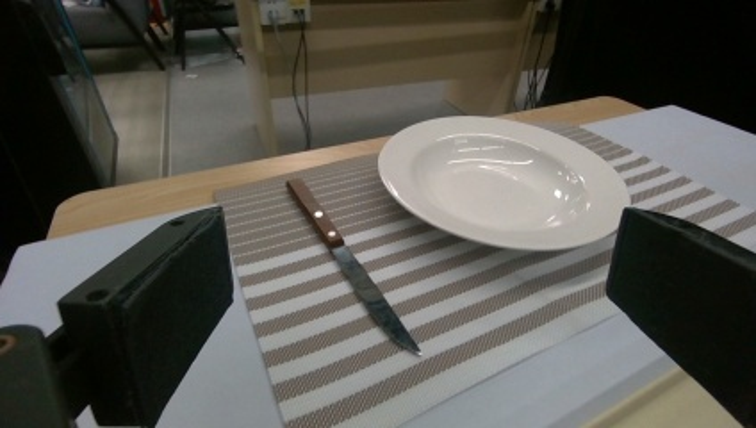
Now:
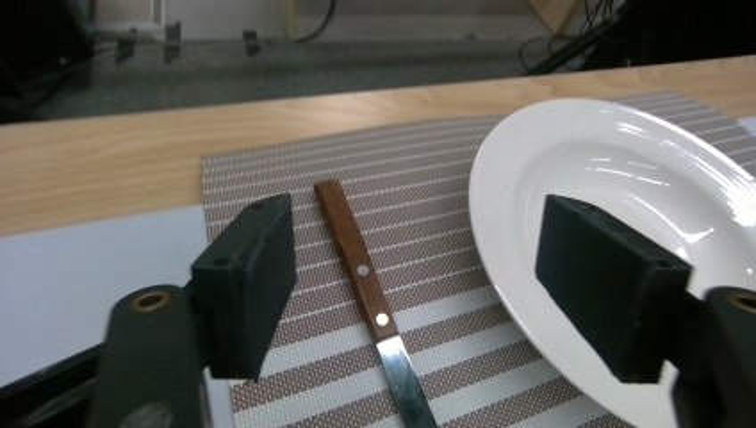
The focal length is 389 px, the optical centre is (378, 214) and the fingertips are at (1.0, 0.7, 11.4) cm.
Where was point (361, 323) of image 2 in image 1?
[321, 243]
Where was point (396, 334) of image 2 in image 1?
[343, 243]
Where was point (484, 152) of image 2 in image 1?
[386, 149]
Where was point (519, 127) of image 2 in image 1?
[409, 136]
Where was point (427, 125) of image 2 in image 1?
[363, 157]
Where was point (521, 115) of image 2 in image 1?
[408, 130]
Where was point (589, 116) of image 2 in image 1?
[455, 125]
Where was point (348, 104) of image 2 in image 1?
[310, 156]
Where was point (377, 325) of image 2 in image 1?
[329, 238]
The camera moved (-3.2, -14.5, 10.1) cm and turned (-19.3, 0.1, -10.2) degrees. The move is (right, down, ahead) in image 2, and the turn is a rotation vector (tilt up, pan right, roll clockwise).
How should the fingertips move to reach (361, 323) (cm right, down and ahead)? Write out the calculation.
Same point in image 1: (321, 243)
Lens distortion: small
Corrected for the turn = (321, 243) rotated by (19.3, -0.1, 10.2) degrees = (326, 99)
Disparity in y = 99 - 323 = -224 px
Pixels from centre = 99 - 214 = -115 px
Depth = (focal length * move down - pixels from centre * move ahead) / disparity = (389 * (-14.5) - (-115) * 10.1) / (-224) = (-5640.5 - (-1161.5)) / (-224) = -4479 / (-224) = 20.0 cm
Right of the camera = (x - centre x) * depth / focal length = (361 - 378) * 20.0 / 389 = -0.9 cm
Down from the camera = (y - centre y) * depth / focal length = (323 - 214) * 20.0 / 389 = 5.6 cm
Offset = (right, down, depth) - fingertips = (-0.9, 5.6, 20.0) - (1.0, 0.7, 11.4) = (-1.9, 4.9, 8.6) cm
Would closing now pinch that exact spot? no
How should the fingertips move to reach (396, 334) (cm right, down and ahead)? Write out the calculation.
Same point in image 1: (343, 243)
Lens distortion: small
Corrected for the turn = (343, 243) rotated by (19.3, -0.1, 10.2) degrees = (348, 103)
Disparity in y = 103 - 334 = -231 px
Pixels from centre = 103 - 214 = -111 px
Depth = (focal length * move down - pixels from centre * move ahead) / disparity = (389 * (-14.5) - (-111) * 10.1) / (-231) = (-5640.5 - (-1121.1)) / (-231) = -4519.4 / (-231) = 19.6 cm
Right of the camera = (x - centre x) * depth / focal length = (396 - 378) * 19.6 / 389 = 0.9 cm
Down from the camera = (y - centre y) * depth / focal length = (334 - 214) * 19.6 / 389 = 6.0 cm
Offset = (right, down, depth) - fingertips = (0.9, 6.0, 19.6) - (1.0, 0.7, 11.4) = (-0.1, 5.3, 8.2) cm
Would closing now pinch that exact spot? no
